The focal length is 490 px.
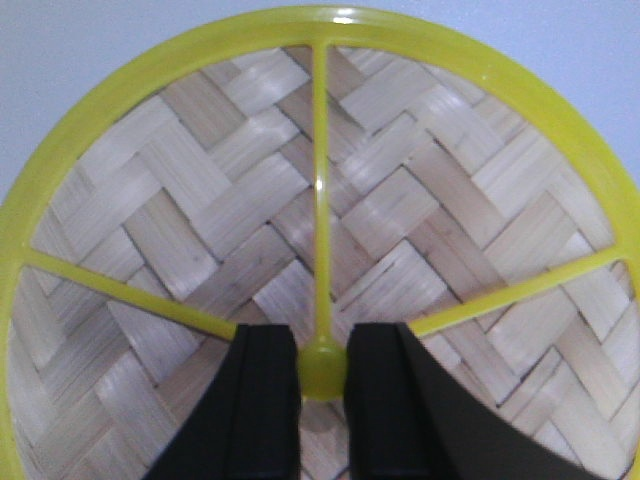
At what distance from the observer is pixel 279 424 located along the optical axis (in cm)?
8.3

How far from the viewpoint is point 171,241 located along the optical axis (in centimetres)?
14.1

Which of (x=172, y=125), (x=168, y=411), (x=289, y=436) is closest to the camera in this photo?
(x=289, y=436)

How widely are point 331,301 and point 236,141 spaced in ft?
0.18

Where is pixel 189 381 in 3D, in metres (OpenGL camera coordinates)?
(-0.033, -0.040, -0.130)

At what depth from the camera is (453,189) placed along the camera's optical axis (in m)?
0.15

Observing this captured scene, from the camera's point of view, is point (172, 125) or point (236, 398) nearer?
point (236, 398)

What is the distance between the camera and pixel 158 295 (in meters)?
0.14

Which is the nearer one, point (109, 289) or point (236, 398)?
point (236, 398)

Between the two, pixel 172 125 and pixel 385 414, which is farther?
pixel 172 125

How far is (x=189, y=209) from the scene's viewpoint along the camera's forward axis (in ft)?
0.47

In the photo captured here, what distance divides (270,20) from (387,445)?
0.420 feet

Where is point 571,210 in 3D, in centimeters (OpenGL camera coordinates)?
(7.8, 0.5, -15.2)

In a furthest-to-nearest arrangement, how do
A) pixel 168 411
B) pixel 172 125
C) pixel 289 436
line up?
pixel 172 125 > pixel 168 411 > pixel 289 436

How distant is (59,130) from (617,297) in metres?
0.17

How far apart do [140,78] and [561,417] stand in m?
0.16

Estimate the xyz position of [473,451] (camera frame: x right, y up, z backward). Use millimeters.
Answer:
(22, -32, -71)

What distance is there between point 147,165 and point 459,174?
94 mm

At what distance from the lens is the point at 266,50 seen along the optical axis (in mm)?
157

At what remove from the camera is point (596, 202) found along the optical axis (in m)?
0.15

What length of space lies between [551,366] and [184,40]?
144mm

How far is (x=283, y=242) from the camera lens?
138 mm

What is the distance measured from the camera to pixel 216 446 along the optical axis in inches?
3.00
